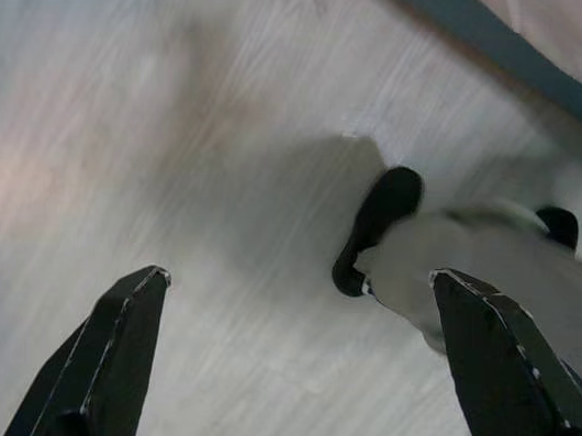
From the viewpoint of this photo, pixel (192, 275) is 60.6 centimeters away.
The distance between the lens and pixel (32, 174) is 56.2 centimeters.
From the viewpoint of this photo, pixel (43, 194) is 56.6 centimeters away.
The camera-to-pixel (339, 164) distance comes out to 58.2 centimeters.
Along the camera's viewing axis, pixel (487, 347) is 8.7 centimeters out.
